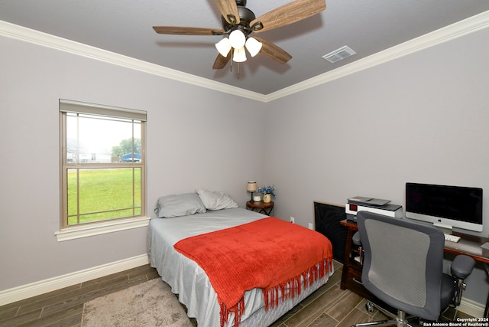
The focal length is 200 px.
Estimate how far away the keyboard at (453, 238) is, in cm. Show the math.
Opposite edges: (444, 235), (460, 239)
True size ≈ 14.3 cm
Apparent size = √((460 − 444)² + (239 − 235)²) = 16 px
Depth = focal length × true size / apparent size = 200 × 14.3 / 16 = 178.8 cm
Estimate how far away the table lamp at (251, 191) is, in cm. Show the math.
Opposite edges: (251, 181), (251, 201)
True size ≈ 38.7 cm
Apparent size = 201 − 181 = 20 px
Depth = focal length × true size / apparent size = 200 × 38.7 / 20 = 387.0 cm
